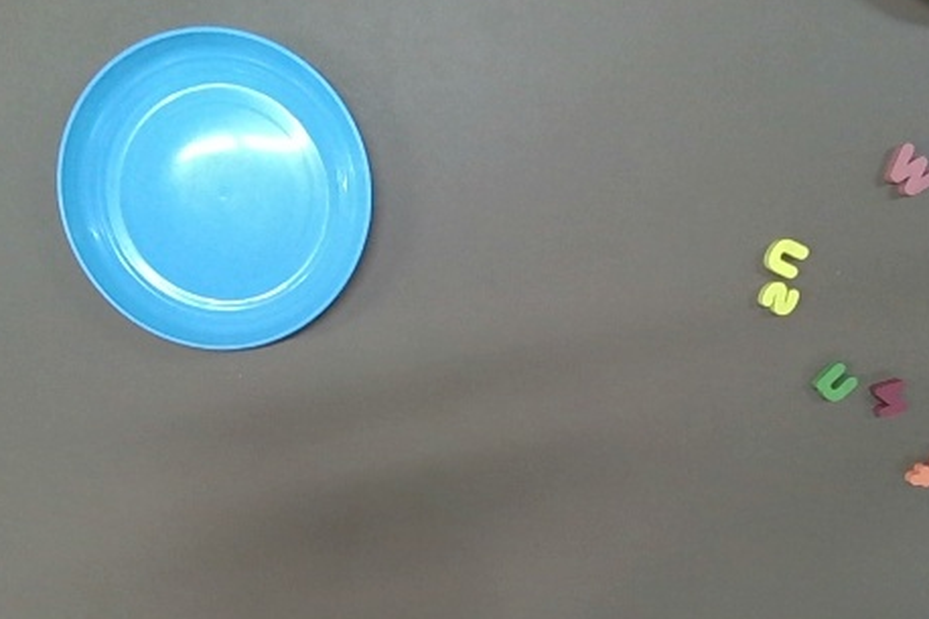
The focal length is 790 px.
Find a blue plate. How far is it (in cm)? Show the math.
Location: (213, 163)
Edges: (213, 29), (213, 348)
Apparent size = 348 - 29 = 319 px
Real size: about 19.7 cm
Depth = focal length * real size / apparent size = 790 * 19.7 / 319 = 48.8 cm
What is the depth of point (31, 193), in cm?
51.2
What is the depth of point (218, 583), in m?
0.584
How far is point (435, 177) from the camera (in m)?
0.518
